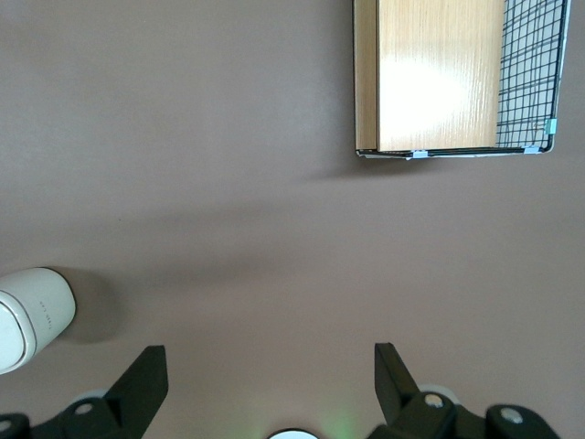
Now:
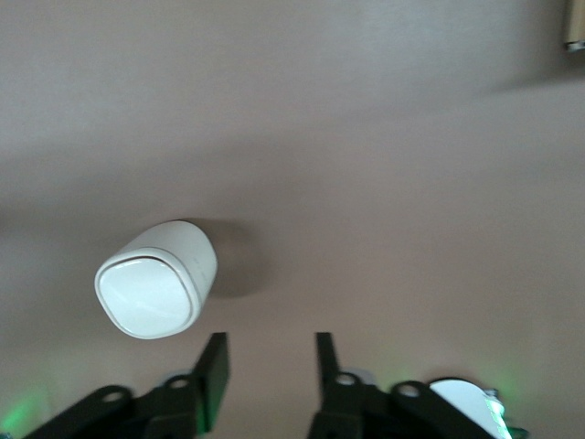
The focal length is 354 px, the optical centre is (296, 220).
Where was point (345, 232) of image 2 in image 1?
[194, 288]
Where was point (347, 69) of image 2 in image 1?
[193, 154]
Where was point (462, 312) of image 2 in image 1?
[300, 365]
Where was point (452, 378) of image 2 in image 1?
[294, 429]
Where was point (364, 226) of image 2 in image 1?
[209, 283]
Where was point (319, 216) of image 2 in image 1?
[170, 272]
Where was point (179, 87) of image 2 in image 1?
[52, 156]
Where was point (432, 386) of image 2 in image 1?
[278, 438]
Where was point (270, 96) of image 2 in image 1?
[129, 170]
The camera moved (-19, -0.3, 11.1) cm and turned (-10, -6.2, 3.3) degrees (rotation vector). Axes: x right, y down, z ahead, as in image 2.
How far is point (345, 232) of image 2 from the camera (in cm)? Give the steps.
Same point in image 1: (194, 288)
Lens distortion: small
Corrected for the turn = (194, 288) rotated by (10, 6.2, -3.3) degrees = (238, 229)
Disparity in x = 238 - 345 = -107 px
Pixels from centre = 238 - 296 = -58 px
Depth = (focal length · move right - pixels from centre · move ahead) / disparity = (354 · (-19) - (-58) · 11.1) / (-107) = (-6726 - (-643.8)) / (-107) = -6082.2 / (-107) = 56.8 cm
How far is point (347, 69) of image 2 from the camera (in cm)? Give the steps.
Same point in image 1: (193, 154)
Lens distortion: small
Corrected for the turn = (193, 154) rotated by (10, 6.2, -3.3) degrees = (224, 95)
Disparity in x = 224 - 347 = -123 px
Pixels from centre = 224 - 296 = -72 px
Depth = (focal length · move right - pixels from centre · move ahead) / disparity = (354 · (-19) - (-72) · 11.1) / (-123) = (-6726 - (-799.2)) / (-123) = -5926.8 / (-123) = 48.2 cm
